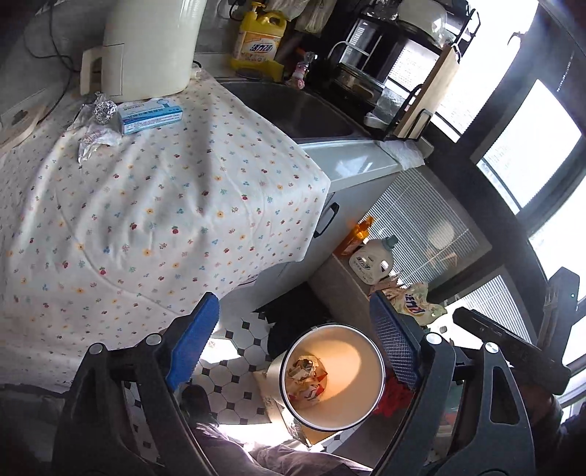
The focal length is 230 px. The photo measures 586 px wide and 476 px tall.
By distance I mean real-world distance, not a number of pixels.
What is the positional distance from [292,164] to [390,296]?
77.0 centimetres

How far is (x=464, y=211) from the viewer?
1.999 feet

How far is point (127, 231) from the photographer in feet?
0.591

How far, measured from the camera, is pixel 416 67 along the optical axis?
56.4 centimetres

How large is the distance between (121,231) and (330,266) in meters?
0.940

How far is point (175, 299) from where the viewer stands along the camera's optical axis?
26.8cm

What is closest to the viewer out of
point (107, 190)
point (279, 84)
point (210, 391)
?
point (107, 190)

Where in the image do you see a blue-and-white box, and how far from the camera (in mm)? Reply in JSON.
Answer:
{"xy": [152, 116], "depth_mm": 264}

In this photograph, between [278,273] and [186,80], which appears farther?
[278,273]

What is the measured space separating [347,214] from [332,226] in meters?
0.057

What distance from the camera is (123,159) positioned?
22.5cm

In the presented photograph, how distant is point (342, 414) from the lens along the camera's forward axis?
38.9cm

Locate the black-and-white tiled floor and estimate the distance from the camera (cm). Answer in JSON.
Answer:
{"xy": [242, 348], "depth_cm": 97.7}

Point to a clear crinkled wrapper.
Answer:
(93,137)

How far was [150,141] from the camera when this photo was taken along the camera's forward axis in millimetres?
265

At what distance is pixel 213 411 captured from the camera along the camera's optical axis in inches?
29.10

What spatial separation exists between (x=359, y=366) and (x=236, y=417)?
0.714 m

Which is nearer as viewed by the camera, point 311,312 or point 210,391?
point 210,391

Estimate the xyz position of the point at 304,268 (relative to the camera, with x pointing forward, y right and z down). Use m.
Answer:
(0.882, 0.048, 0.137)

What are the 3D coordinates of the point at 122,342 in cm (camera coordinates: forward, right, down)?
(24.4, -26.3, 16.8)

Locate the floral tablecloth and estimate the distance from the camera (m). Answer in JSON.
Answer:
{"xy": [147, 220], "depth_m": 0.196}

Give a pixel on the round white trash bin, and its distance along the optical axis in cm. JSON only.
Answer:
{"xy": [366, 363], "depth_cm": 46.5}

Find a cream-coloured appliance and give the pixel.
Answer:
(150, 48)
